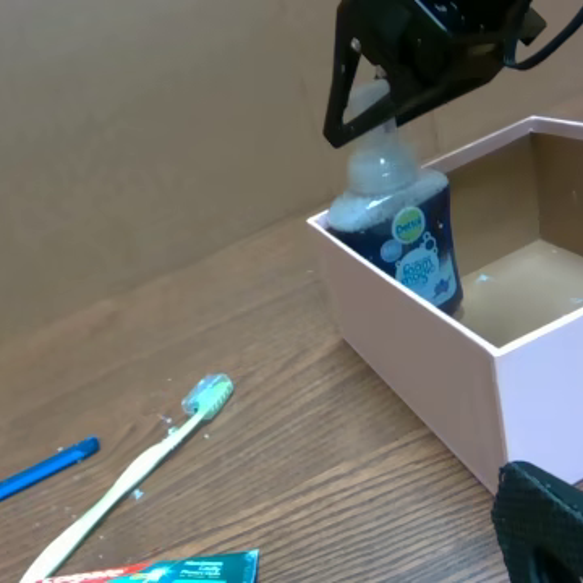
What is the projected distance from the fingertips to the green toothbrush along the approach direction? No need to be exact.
Close to 24 centimetres.
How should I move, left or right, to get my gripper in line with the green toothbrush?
Going by the photo, left.
